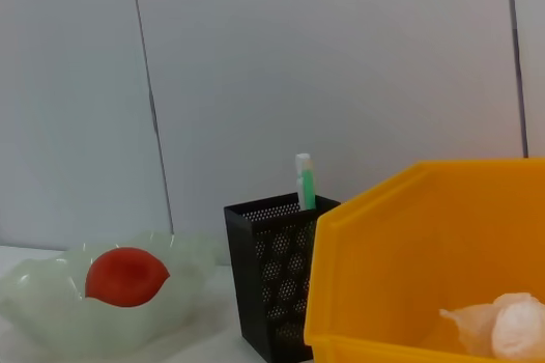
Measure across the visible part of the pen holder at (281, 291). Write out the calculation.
Real size ≈ 13.1 cm
Edges: (280, 196), (303, 361)
Size in pixels = √((303 − 280)² + (361 − 196)²) = 167 px
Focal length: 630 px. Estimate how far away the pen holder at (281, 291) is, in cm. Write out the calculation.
Depth = focal length × real size / size in pixels = 630 × 13.1 / 167 = 49.4 cm
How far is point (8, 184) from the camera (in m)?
0.96
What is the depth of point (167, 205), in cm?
75.8
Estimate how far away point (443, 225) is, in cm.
50.4
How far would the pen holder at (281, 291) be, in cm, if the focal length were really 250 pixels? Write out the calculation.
Depth = focal length × real size / size in pixels = 250 × 13.1 / 167 = 19.6 cm
